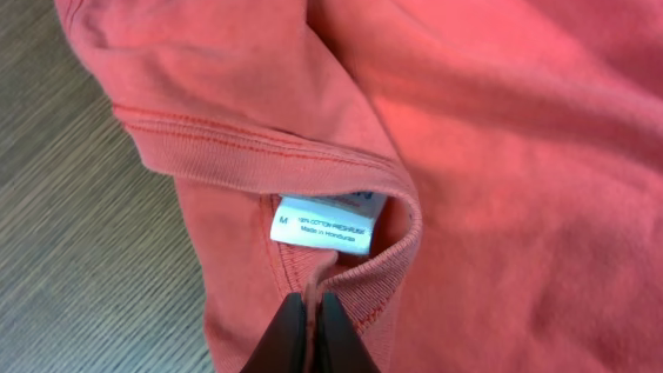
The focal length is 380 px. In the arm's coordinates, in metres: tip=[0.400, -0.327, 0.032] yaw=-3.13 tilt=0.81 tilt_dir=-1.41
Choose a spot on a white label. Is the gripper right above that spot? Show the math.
White label: at (319, 221)
Going straight down, the gripper lands at: (328, 312)
Error right in the image ~ -0.001 m
Error up in the image ~ 0.028 m
Image right, in the arm's axes = (cos(yaw), sin(yaw)) = (cos(-3.13), sin(-3.13)) = (-1.000, -0.012)
Image up, in the arm's axes = (-sin(yaw), cos(yaw)) = (0.012, -1.000)
Move = error right * image right + error up * image up = -0.001 * (-1.000, -0.012) + 0.028 * (0.012, -1.000) = (0.001, -0.028) m
Target = tip + move = (0.400, -0.327) + (0.001, -0.028) = (0.401, -0.355) m
Length of the move = sqrt(0.001**2 + (-0.028)**2) = 0.028 m
Lined up (within 0.02 m)? 0.028 >= 0.02, so no
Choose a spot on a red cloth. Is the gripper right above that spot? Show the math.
Red cloth: at (470, 88)
Going straight down, the gripper lands at: (328, 312)
Error right in the image ~ 0.054 m
Error up in the image ~ 0.075 m
Image right, in the arm's axes = (cos(yaw), sin(yaw)) = (cos(-3.13), sin(-3.13)) = (-1.000, -0.012)
Image up, in the arm's axes = (-sin(yaw), cos(yaw)) = (0.012, -1.000)
Move = error right * image right + error up * image up = 0.054 * (-1.000, -0.012) + 0.075 * (0.012, -1.000) = (-0.053, -0.076) m
Target = tip + move = (0.400, -0.327) + (-0.053, -0.076) = (0.347, -0.403) m
Length of the move = sqrt((-0.053)**2 + (-0.076)**2) = 0.093 m
Lined up (within 0.02 m)? 0.093 >= 0.02, so no
